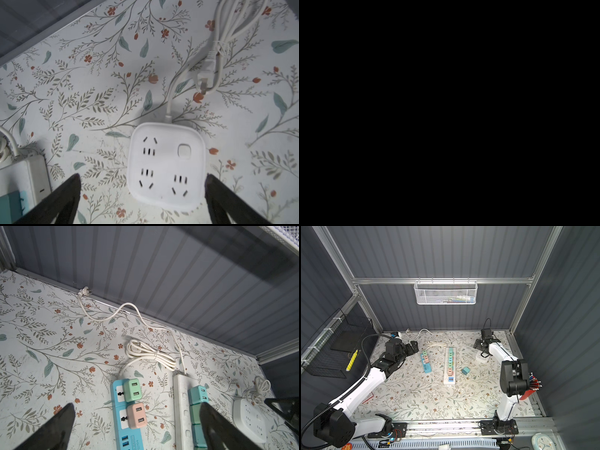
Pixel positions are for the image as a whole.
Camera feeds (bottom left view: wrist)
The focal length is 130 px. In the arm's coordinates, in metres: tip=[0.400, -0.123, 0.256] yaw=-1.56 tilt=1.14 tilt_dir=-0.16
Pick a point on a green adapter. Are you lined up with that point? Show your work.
Green adapter: at (132, 390)
Spot straight below the gripper: (97, 429)
Offset right in the picture ≈ 0.055 m
Offset up in the picture ≈ 0.062 m
Picture right, in the arm's axes = (cos(yaw), sin(yaw)) = (cos(-1.56), sin(-1.56)) = (0.011, -1.000)
Picture up, in the arm's axes = (-sin(yaw), cos(yaw)) = (1.000, 0.011)
Move = offset right × picture right + offset up × picture up = 0.055 × (0.011, -1.000) + 0.062 × (1.000, 0.011) = (0.063, -0.054) m
Target = tip + move = (0.400, -0.123) + (0.063, -0.054) = (0.463, -0.177) m
Length of the move = √(0.063² + (-0.054)²) = 0.083 m
Lined up (within 0.02 m)? 0.083 ≥ 0.02, so no
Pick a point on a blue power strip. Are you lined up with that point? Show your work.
Blue power strip: at (125, 432)
Spot straight below the gripper: (97, 429)
Offset right in the picture ≈ 0.056 m
Offset up in the picture ≈ -0.007 m
Picture right, in the arm's axes = (cos(yaw), sin(yaw)) = (cos(-1.56), sin(-1.56)) = (0.011, -1.000)
Picture up, in the arm's axes = (-sin(yaw), cos(yaw)) = (1.000, 0.011)
Move = offset right × picture right + offset up × picture up = 0.056 × (0.011, -1.000) + (-0.007) × (1.000, 0.011) = (-0.006, -0.056) m
Target = tip + move = (0.400, -0.123) + (-0.006, -0.056) = (0.394, -0.179) m
Length of the move = √((-0.006)² + (-0.056)²) = 0.056 m
Lined up (within 0.02 m)? 0.056 ≥ 0.02, so no
